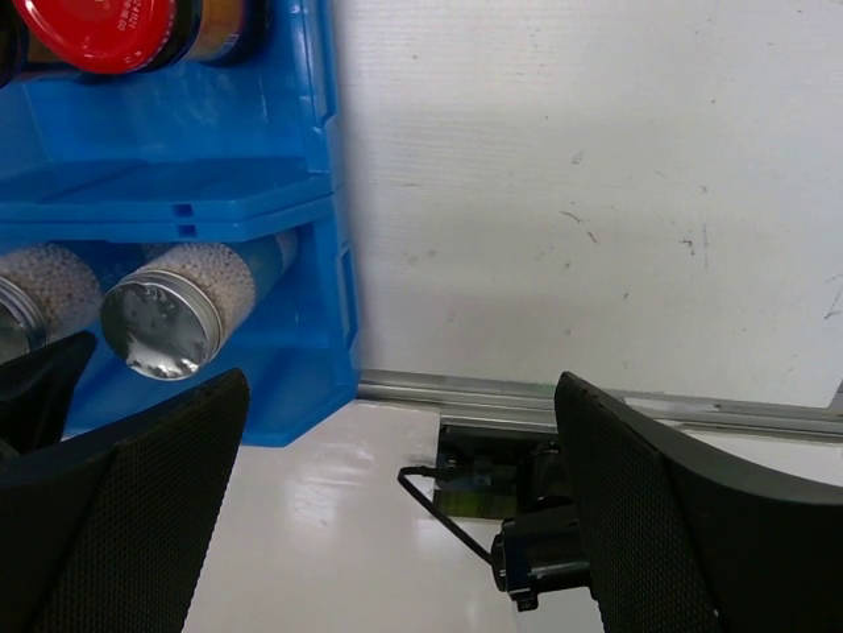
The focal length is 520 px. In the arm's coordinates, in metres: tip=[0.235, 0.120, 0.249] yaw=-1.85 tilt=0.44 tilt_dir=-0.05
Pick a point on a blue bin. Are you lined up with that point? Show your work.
Blue bin: at (186, 152)
Spot straight below the gripper: (450, 197)
Offset right in the image: about -0.188 m
Offset up in the image: about 0.027 m
Image right, in the arm's axes = (cos(yaw), sin(yaw)) = (cos(-1.85), sin(-1.85)) = (-0.276, -0.961)
Image up, in the arm's axes = (-sin(yaw), cos(yaw)) = (0.961, -0.276)
Move = offset right * image right + offset up * image up = -0.188 * (-0.276, -0.961) + 0.027 * (0.961, -0.276) = (0.078, 0.173) m
Target = tip + move = (0.235, 0.120) + (0.078, 0.173) = (0.313, 0.293) m
Length of the move = sqrt(0.078^2 + 0.173^2) = 0.190 m
Lined up (within 0.02 m)? 0.190 >= 0.02, so no
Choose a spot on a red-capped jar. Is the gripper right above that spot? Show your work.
Red-capped jar: at (103, 36)
Spot straight below the gripper: (450, 197)
Offset right in the image: about -0.137 m
Offset up in the image: about 0.093 m
Image right, in the arm's axes = (cos(yaw), sin(yaw)) = (cos(-1.85), sin(-1.85)) = (-0.276, -0.961)
Image up, in the arm's axes = (-sin(yaw), cos(yaw)) = (0.961, -0.276)
Move = offset right * image right + offset up * image up = -0.137 * (-0.276, -0.961) + 0.093 * (0.961, -0.276) = (0.127, 0.106) m
Target = tip + move = (0.235, 0.120) + (0.127, 0.106) = (0.362, 0.226) m
Length of the move = sqrt(0.127^2 + 0.106^2) = 0.165 m
Lined up (within 0.02 m)? 0.165 >= 0.02, so no
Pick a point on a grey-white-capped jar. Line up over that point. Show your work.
Grey-white-capped jar: at (171, 315)
Spot straight below the gripper: (450, 197)
Offset right in the image: about -0.125 m
Offset up in the image: about -0.028 m
Image right, in the arm's axes = (cos(yaw), sin(yaw)) = (cos(-1.85), sin(-1.85)) = (-0.276, -0.961)
Image up, in the arm's axes = (-sin(yaw), cos(yaw)) = (0.961, -0.276)
Move = offset right * image right + offset up * image up = -0.125 * (-0.276, -0.961) + (-0.028) * (0.961, -0.276) = (0.008, 0.128) m
Target = tip + move = (0.235, 0.120) + (0.008, 0.128) = (0.243, 0.248) m
Length of the move = sqrt(0.008^2 + 0.128^2) = 0.128 m
Lined up before the move (within 0.02 m)? 0.128 >= 0.02, so no
